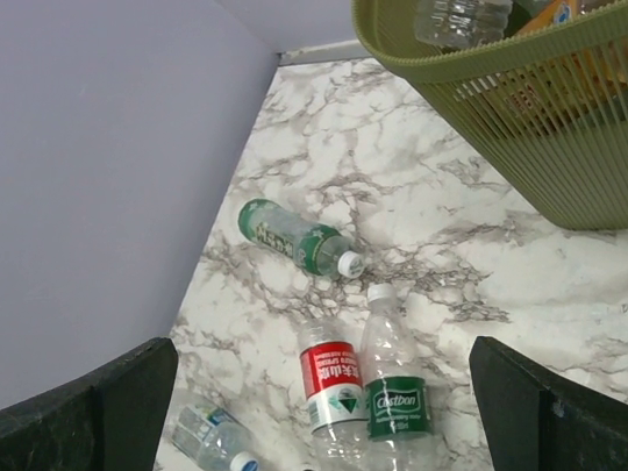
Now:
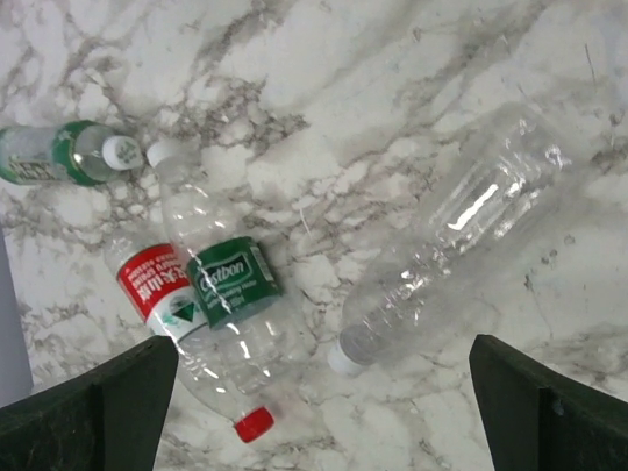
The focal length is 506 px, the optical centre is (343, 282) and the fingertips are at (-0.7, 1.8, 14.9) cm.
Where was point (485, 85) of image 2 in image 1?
out of view
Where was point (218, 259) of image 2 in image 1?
[398, 388]
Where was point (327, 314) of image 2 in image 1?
[456, 463]
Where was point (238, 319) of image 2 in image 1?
[397, 439]
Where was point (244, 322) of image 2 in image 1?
[400, 444]
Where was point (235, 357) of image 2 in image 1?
[382, 469]
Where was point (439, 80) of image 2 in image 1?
out of view
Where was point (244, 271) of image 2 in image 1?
[414, 405]
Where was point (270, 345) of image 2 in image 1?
out of view
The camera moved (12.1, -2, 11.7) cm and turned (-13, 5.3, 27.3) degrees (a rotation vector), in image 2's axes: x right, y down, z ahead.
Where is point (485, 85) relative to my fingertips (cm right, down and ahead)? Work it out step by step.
Match in image 1: out of view, so can't triangulate
Depth ≈ 31.4 cm
Right of the camera = (x - centre x) · depth / focal length = (485 - 343) · 31.4 / 506 = 8.8 cm
Down from the camera = (y - centre y) · depth / focal length = (85 - 282) · 31.4 / 506 = -12.2 cm
Offset = (right, down, depth) - fingertips = (8.8, -12.2, 31.4) - (-0.7, 1.8, 14.9) = (9.5, -14.0, 16.5) cm
Between the fingers? no
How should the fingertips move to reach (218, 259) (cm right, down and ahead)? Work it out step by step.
Match in image 1: (398, 388)
Lens distortion: small
Without the rotation = (398, 388) rotated by (13, -5.3, -27.3) degrees = (367, 250)
Parallax in x = 367 - 218 = 149 px
Pixels from centre = 367 - 343 = 24 px
Depth = (focal length · move right - pixels from centre · move ahead) / parallax = (506 · 12.1 - 24 · 11.7) / 149 = (6122.6 - 280.8) / 149 = 5841.8 / 149 = 39.2 cm
Right of the camera = (x - centre x) · depth / focal length = (218 - 343) · 39.2 / 506 = -9.7 cm
Down from the camera = (y - centre y) · depth / focal length = (259 - 282) · 39.2 / 506 = -1.8 cm
Offset = (right, down, depth) - fingertips = (-9.7, -1.8, 39.2) - (-0.7, 1.8, 14.9) = (-9.0, -3.6, 24.3) cm
Between the fingers? no
